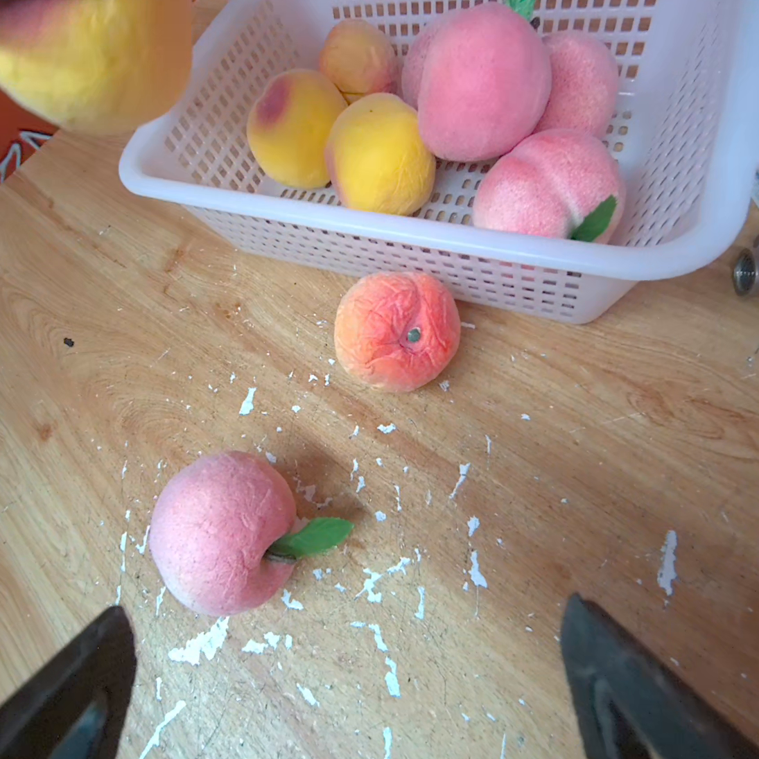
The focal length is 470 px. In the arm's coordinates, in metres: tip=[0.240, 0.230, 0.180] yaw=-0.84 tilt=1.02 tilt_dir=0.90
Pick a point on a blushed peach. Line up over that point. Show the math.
Blushed peach: pixel (397, 319)
Going straight down, the gripper lands at: (438, 648)
Error right in the image ≈ -0.002 m
Error up in the image ≈ 0.140 m
Image right, in the arm's axes = (cos(yaw), sin(yaw)) = (cos(-0.84), sin(-0.84)) = (0.667, -0.745)
Image up, in the arm's axes = (-sin(yaw), cos(yaw)) = (0.745, 0.667)
Move = error right · image right + error up · image up = -0.002 · (0.667, -0.745) + 0.140 · (0.745, 0.667) = (0.103, 0.095) m
New position = tip + move = (0.240, 0.230) + (0.103, 0.095) = (0.343, 0.325) m
Length of the move = √(0.103² + 0.095²) = 0.140 m
Lined up before the move (within 0.02 m)? 0.140 ≥ 0.02, so no
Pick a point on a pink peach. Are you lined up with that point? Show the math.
Pink peach: pixel (550, 184)
Going straight down, the gripper lands at: (438, 648)
Error right in the image ≈ 0.085 m
Error up in the image ≈ 0.197 m
Image right, in the arm's axes = (cos(yaw), sin(yaw)) = (cos(-0.84), sin(-0.84)) = (0.667, -0.745)
Image up, in the arm's axes = (-sin(yaw), cos(yaw)) = (0.745, 0.667)
Move = error right · image right + error up · image up = 0.085 · (0.667, -0.745) + 0.197 · (0.745, 0.667) = (0.203, 0.068) m
New position = tip + move = (0.240, 0.230) + (0.203, 0.068) = (0.443, 0.298) m
Length of the move = √(0.203² + 0.068²) = 0.214 m
Lined up (within 0.02 m)? 0.214 ≥ 0.02, so no
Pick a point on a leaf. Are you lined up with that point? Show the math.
Leaf: pixel (596, 221)
Going straight down, the gripper lands at: (438, 648)
Error right in the image ≈ 0.104 m
Error up in the image ≈ 0.178 m
Image right, in the arm's axes = (cos(yaw), sin(yaw)) = (cos(-0.84), sin(-0.84)) = (0.667, -0.745)
Image up, in the arm's axes = (-sin(yaw), cos(yaw)) = (0.745, 0.667)
Move = error right · image right + error up · image up = 0.104 · (0.667, -0.745) + 0.178 · (0.745, 0.667) = (0.202, 0.041) m
New position = tip + move = (0.240, 0.230) + (0.202, 0.041) = (0.442, 0.271) m
Length of the move = √(0.202² + 0.041²) = 0.206 m
Lined up (within 0.02 m)? 0.206 ≥ 0.02, so no
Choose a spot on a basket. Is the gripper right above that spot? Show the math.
Basket: pixel (689, 19)
Going straight down, the gripper lands at: (438, 648)
Error right in the image ≈ 0.194 m
Error up in the image ≈ 0.321 m
Image right, in the arm's axes = (cos(yaw), sin(yaw)) = (cos(-0.84), sin(-0.84)) = (0.667, -0.745)
Image up, in the arm's axes = (-sin(yaw), cos(yaw)) = (0.745, 0.667)
Move = error right · image right + error up · image up = 0.194 · (0.667, -0.745) + 0.321 · (0.745, 0.667) = (0.369, 0.070) m
New position = tip + move = (0.240, 0.230) + (0.369, 0.070) = (0.609, 0.300) m
Length of the move = √(0.369² + 0.070²) = 0.376 m
Lined up (within 0.02 m)? 0.376 ≥ 0.02, so no
